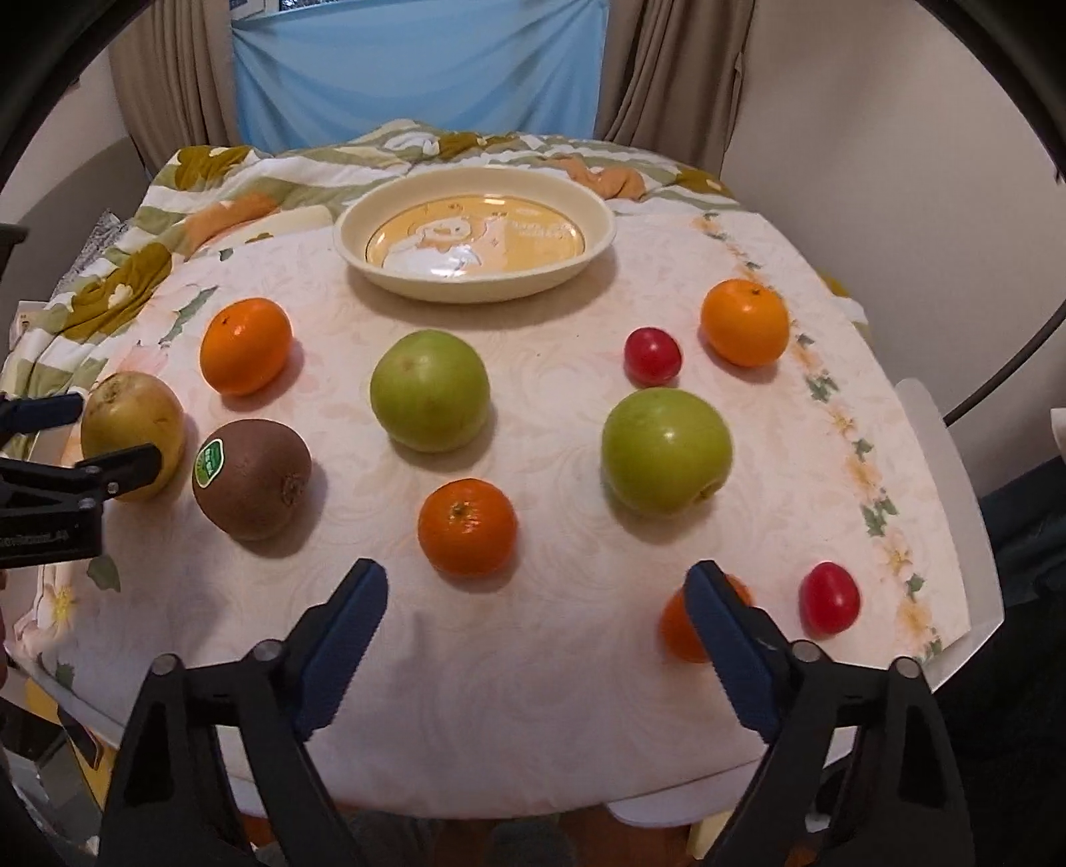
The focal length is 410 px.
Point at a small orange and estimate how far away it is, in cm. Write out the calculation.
Position in the image: (468, 522)
Edge pixels: (418, 527), (517, 527)
Apparent size = 517 − 418 = 99 px
Real size ≈ 3.6 cm
Depth = focal length × real size ÷ apparent size = 410 × 3.6 ÷ 99 = 14.9 cm
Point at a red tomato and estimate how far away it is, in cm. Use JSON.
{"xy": [831, 600], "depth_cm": 13.8}
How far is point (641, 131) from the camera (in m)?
1.048
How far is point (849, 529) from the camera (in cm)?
17.9
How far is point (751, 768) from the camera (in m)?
0.113
